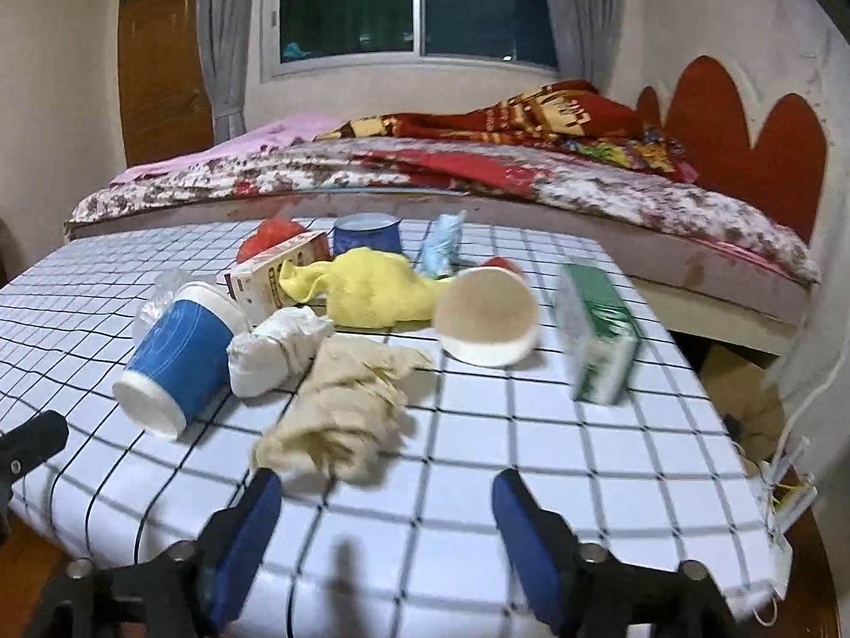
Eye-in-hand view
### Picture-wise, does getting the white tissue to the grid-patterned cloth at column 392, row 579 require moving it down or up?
down

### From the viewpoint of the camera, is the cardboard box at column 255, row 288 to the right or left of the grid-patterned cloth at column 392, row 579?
left

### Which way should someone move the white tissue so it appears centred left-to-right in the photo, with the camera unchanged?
right

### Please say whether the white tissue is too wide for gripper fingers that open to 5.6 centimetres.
no

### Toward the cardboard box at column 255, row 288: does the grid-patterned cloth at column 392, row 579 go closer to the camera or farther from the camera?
farther

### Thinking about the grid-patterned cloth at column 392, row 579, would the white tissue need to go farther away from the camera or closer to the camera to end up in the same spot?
closer

